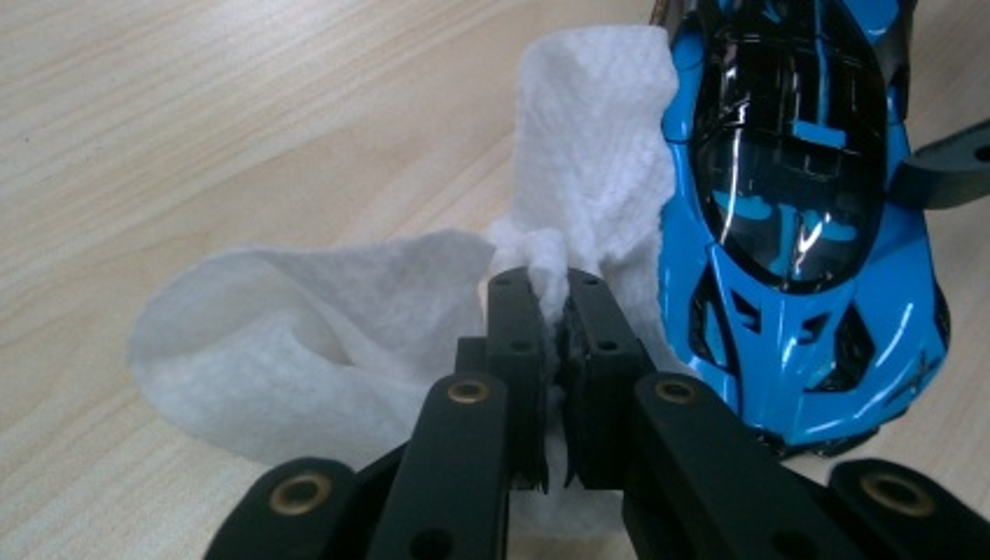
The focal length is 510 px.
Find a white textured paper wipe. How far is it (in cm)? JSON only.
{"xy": [290, 353], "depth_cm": 9.1}
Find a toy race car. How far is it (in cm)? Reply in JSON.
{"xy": [806, 309], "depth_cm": 10.3}
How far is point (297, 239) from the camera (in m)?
0.125
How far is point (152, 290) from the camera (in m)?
0.117
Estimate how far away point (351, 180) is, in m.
0.133
